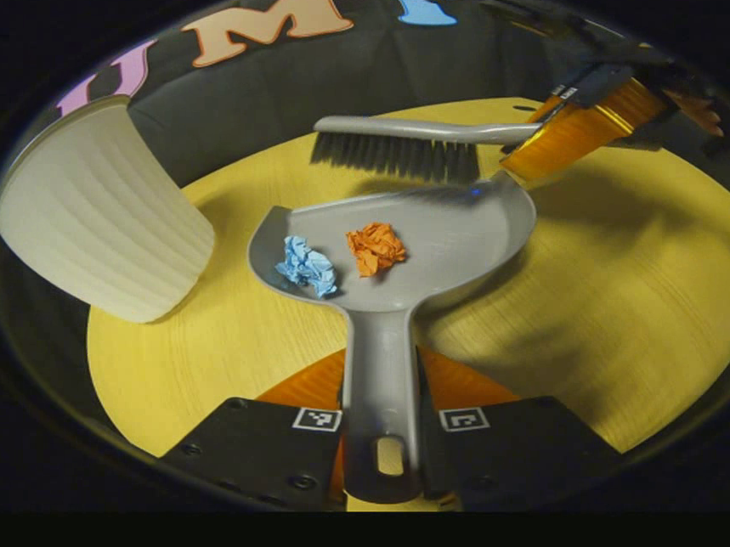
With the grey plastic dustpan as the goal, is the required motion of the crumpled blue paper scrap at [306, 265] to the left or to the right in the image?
right

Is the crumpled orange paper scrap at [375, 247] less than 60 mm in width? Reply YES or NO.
YES

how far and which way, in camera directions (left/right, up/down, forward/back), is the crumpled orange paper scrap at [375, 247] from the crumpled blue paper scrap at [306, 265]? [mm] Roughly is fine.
53 mm right, 15 mm up, 1 mm forward

